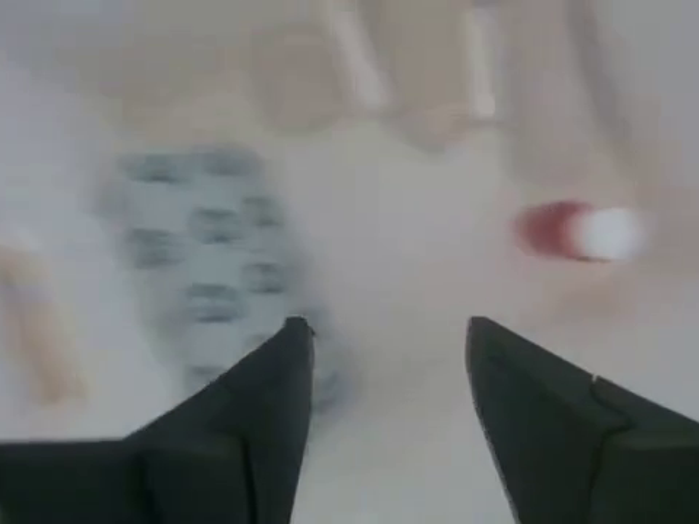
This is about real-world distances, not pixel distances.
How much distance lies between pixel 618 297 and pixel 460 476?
18.1 centimetres

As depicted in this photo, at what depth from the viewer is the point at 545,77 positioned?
32.3cm

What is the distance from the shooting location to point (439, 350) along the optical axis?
14.15 inches

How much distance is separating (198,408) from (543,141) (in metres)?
0.327

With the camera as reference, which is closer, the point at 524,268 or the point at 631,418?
the point at 631,418

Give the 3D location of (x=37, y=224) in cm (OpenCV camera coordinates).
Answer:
(-22.3, -2.6, 33.8)

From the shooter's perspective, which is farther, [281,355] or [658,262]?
[658,262]

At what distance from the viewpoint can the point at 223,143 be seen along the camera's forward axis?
0.343m

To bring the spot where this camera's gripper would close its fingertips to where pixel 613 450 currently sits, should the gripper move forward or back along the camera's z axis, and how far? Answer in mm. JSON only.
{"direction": "back", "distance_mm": 51}

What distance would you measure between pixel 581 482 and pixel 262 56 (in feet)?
1.137

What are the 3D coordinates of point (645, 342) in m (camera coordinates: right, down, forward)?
(0.222, 0.061, 0.351)

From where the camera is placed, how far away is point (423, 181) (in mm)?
348

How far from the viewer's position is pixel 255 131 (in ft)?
1.149

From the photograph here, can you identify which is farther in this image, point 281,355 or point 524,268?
point 524,268

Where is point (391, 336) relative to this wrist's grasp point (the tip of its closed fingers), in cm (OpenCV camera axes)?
(2.0, 3.8, 25.1)

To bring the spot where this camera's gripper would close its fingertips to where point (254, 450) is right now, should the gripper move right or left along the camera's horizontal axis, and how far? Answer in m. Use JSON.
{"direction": "left", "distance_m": 0.024}

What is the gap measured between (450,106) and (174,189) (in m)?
0.203

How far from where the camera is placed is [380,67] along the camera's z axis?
1.124ft

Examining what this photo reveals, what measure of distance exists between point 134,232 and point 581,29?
33.4 centimetres

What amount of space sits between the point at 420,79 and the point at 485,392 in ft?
0.956

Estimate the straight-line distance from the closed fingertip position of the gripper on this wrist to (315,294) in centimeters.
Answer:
24.7

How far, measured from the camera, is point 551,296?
352mm

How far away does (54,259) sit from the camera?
33.6cm

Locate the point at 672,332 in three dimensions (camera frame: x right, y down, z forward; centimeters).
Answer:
(24.1, 5.3, 34.8)

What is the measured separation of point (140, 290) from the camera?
334mm
